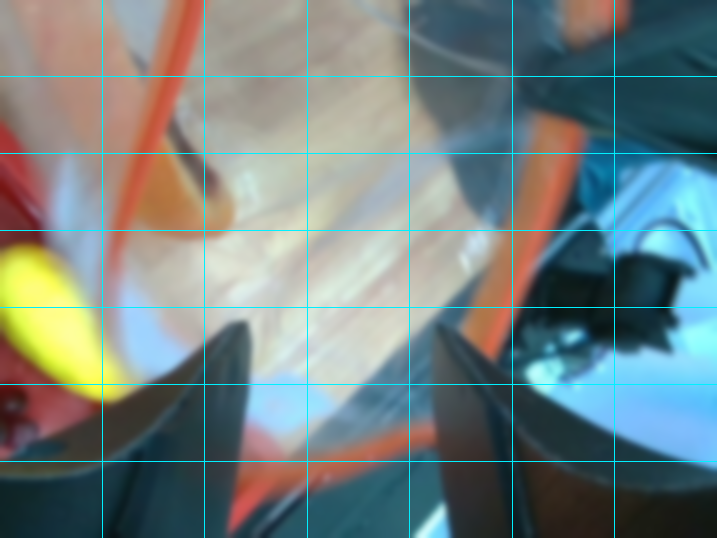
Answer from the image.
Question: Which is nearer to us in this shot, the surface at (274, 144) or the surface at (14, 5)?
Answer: the surface at (14, 5)

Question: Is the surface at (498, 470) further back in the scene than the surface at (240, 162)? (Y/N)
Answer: N

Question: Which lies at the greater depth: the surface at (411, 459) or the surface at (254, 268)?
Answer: the surface at (411, 459)

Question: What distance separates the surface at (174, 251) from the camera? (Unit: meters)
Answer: about 0.424 m

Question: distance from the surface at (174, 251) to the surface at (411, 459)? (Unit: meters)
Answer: about 0.293 m

